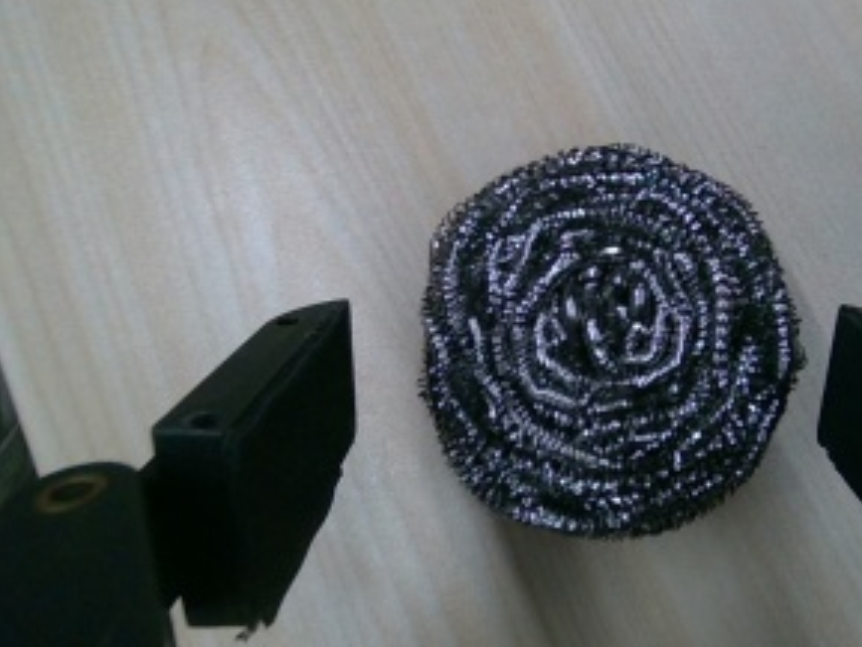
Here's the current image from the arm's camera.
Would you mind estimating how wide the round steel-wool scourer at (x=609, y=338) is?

Approximately 5.5cm.

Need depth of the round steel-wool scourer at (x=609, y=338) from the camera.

Approximately 9.2cm.

